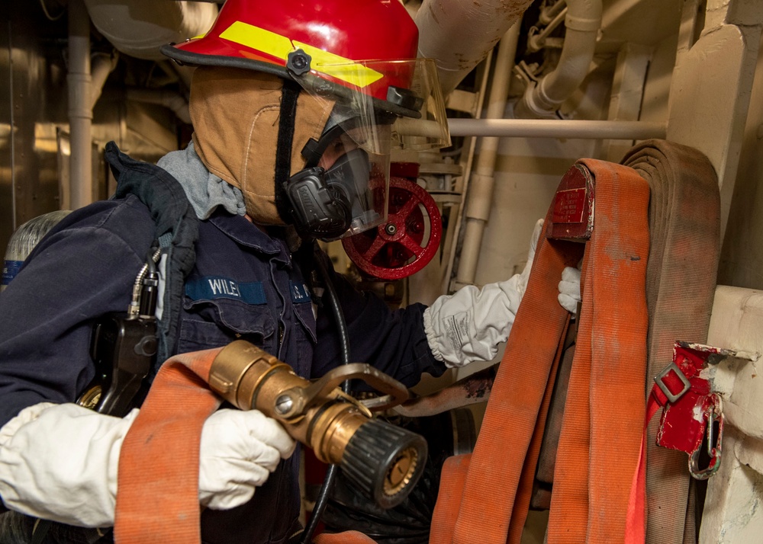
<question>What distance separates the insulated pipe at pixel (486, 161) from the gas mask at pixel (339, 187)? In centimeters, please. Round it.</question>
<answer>64 centimeters.</answer>
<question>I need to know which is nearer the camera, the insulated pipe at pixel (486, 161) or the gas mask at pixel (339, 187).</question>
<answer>The gas mask.</answer>
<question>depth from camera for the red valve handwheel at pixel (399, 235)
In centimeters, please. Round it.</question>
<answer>141 centimeters.</answer>
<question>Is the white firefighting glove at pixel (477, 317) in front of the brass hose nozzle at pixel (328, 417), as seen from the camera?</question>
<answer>No.</answer>
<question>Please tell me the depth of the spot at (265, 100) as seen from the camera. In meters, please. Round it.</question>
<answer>1.02 meters.</answer>
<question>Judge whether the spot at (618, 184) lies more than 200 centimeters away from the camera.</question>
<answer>No.</answer>
